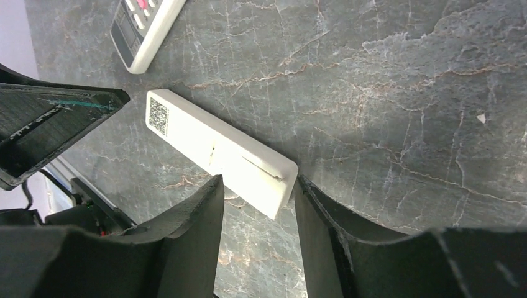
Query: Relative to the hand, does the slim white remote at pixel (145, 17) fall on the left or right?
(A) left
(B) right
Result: A
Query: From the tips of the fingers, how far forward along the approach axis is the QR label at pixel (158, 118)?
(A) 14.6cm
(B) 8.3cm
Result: B
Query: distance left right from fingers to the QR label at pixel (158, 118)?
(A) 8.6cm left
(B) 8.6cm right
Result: A
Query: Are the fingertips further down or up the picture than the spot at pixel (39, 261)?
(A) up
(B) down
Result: A
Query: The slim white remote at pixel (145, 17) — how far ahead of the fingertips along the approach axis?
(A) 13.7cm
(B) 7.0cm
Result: A
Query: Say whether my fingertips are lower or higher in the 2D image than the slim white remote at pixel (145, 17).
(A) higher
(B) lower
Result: B
